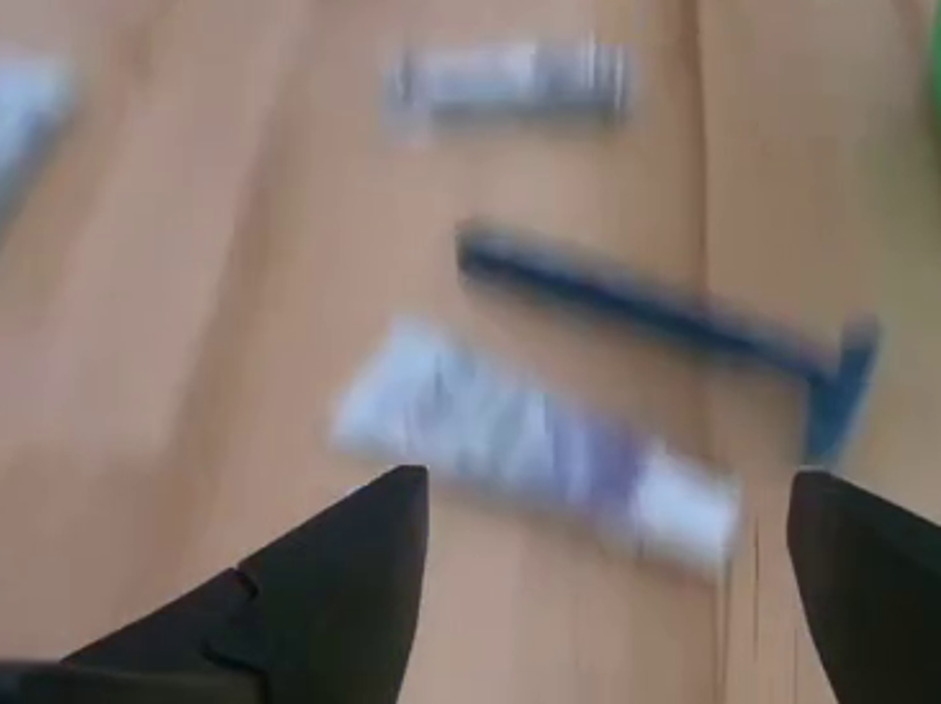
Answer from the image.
Rotating the image by a half turn, which half holds the razor at <669, 319>, left or right?
A. right B. left
Answer:
B.
Sweeping upward from the bottom border of the picture, would the toothpaste tube at <530, 445> be reached before the razor at <669, 319>?
A. no B. yes
Answer:
B.
